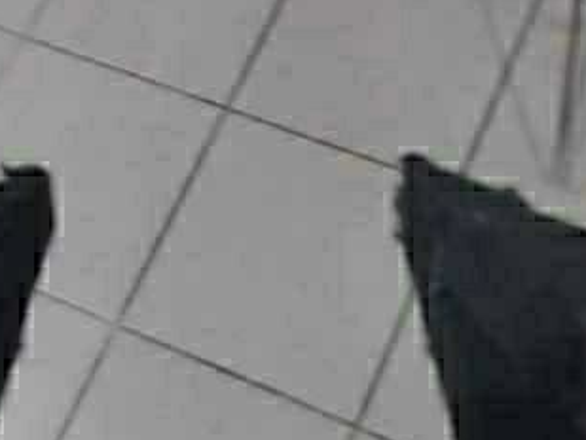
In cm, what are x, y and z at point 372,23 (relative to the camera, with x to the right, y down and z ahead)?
(9.3, -22.9, 141.1)

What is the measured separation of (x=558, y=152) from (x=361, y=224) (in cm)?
22.9

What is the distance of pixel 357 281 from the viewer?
1.314 meters

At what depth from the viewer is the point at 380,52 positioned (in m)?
1.398

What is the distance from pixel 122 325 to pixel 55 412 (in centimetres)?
11.4

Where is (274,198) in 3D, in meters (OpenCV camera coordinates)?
(-0.021, -0.025, 1.357)

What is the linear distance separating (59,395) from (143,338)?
10.6 cm

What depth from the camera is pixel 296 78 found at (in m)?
1.401

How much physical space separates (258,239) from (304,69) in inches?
8.32

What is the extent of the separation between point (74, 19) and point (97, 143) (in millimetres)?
168

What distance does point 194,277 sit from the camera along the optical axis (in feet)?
4.390

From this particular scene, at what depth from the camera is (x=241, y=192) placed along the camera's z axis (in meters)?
1.364

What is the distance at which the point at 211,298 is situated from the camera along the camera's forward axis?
4.356 ft

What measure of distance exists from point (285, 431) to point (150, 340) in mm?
176

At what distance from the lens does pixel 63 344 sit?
4.367ft

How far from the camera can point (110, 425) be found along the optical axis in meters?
1.295

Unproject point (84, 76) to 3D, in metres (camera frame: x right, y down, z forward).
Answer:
(-0.248, -0.170, 1.435)

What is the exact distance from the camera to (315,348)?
1296 mm
